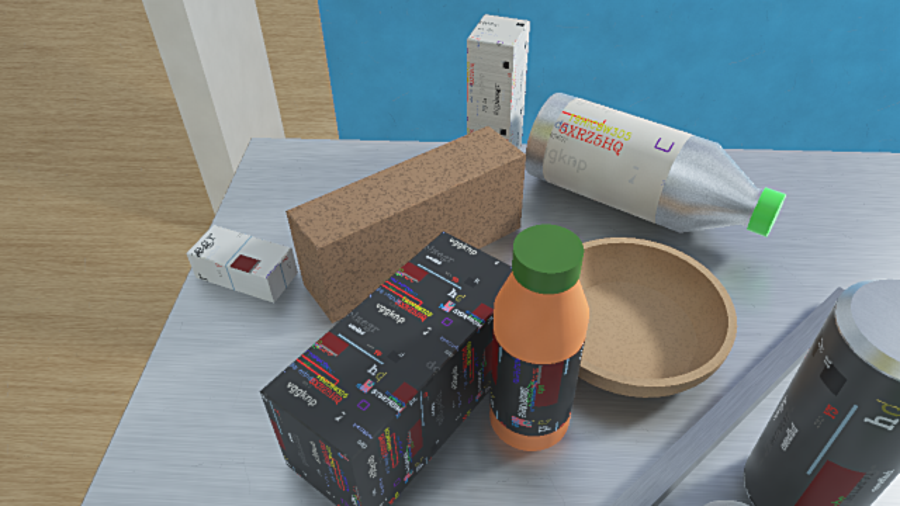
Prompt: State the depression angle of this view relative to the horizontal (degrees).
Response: 44

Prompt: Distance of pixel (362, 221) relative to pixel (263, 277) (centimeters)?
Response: 7.8

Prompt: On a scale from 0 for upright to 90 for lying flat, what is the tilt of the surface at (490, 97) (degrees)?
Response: 0

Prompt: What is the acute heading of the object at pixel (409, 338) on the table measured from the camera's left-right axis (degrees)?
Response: 52

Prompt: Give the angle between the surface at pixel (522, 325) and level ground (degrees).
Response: 71

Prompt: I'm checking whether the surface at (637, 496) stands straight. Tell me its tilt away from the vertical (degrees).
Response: 90

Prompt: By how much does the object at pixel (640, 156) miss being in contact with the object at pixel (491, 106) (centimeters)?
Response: 1.7

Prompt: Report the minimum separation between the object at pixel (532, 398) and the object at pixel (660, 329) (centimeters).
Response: 0.7

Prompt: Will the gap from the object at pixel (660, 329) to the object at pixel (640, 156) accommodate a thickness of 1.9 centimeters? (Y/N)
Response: Y

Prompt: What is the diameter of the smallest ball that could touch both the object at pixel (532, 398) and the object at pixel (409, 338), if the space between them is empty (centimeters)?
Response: 0.4

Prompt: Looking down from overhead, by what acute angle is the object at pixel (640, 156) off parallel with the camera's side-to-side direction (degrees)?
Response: 34

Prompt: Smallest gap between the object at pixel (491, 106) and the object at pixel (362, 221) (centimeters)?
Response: 2.8

